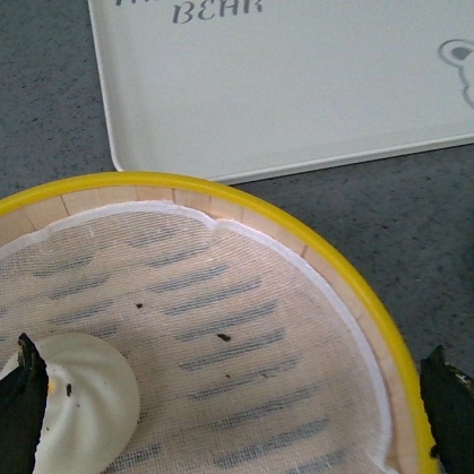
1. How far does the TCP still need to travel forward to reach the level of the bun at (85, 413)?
Close to 3.4 centimeters.
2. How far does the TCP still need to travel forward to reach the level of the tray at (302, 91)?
Close to 27.1 centimeters.
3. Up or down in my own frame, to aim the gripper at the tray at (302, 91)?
Move the gripper up.
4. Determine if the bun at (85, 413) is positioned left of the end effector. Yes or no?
yes
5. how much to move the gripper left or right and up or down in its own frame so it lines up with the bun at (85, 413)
It's 4.4 centimeters left and 4.9 centimeters down in the gripper's frame.
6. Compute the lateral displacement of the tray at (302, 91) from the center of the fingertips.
7.4 centimeters right, approximately.
